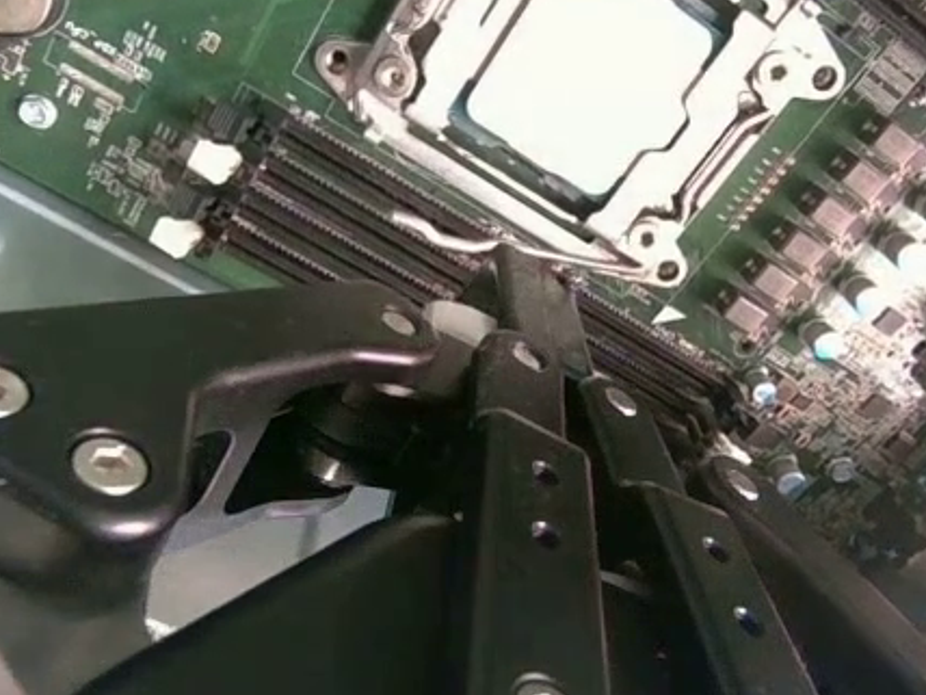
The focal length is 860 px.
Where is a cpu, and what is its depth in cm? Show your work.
Position in the image: (604, 57)
Edge pixels: (515, 23), (679, 128)
Size in the image = √((679 - 515)² + (128 - 23)²) = 195 px
Actual size ≈ 4.4 cm
Depth = focal length · actual size / size in the image = 860 · 4.4 / 195 = 19.4 cm
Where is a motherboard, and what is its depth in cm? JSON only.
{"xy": [184, 24], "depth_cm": 18.8}
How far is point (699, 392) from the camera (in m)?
0.234
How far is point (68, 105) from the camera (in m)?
0.197
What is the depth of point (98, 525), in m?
0.065
